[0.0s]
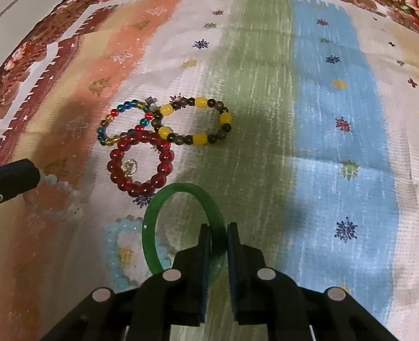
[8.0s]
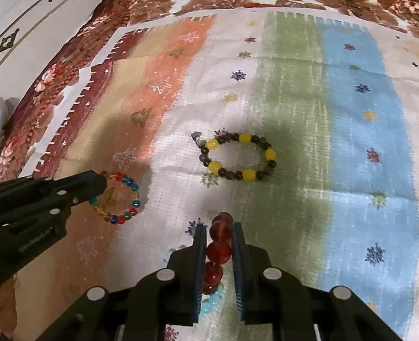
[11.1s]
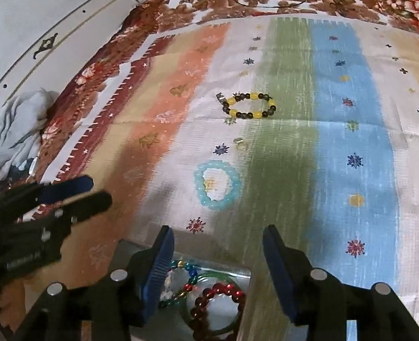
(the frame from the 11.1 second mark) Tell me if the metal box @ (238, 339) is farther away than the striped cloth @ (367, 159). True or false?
false
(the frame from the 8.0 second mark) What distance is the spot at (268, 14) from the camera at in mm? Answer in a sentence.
The depth of the spot at (268, 14) is 399 mm.
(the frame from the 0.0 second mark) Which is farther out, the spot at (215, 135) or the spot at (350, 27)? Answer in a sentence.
Looking at the spot at (215, 135) and the spot at (350, 27), the one further back is the spot at (350, 27).
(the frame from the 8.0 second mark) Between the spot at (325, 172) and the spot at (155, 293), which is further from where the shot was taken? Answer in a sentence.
Between the spot at (325, 172) and the spot at (155, 293), the one that lies farther from the camera is the spot at (325, 172).
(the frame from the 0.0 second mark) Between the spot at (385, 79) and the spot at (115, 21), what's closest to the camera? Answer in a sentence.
Of the two, the spot at (385, 79) and the spot at (115, 21), the one nearest the camera is the spot at (385, 79).
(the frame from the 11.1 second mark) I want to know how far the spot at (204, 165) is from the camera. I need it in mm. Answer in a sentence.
The camera depth at the spot at (204, 165) is 323 mm.
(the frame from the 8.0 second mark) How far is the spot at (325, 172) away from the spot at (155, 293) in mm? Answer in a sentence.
The segment joining the spot at (325, 172) and the spot at (155, 293) has a length of 220 mm.
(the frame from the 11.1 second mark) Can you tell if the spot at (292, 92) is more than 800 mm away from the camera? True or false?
false
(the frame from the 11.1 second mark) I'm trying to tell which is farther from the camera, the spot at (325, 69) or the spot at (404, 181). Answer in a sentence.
Between the spot at (404, 181) and the spot at (325, 69), the one that lies farther from the camera is the spot at (325, 69).
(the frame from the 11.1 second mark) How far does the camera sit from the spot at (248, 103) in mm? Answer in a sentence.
The camera depth at the spot at (248, 103) is 365 mm.
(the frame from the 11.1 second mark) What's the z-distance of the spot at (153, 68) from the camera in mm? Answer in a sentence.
In camera coordinates, the spot at (153, 68) has a depth of 540 mm.
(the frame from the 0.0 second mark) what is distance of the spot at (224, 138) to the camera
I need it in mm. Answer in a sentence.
The spot at (224, 138) lies at roughly 222 mm from the camera.
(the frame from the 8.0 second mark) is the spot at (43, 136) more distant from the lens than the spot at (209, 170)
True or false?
true
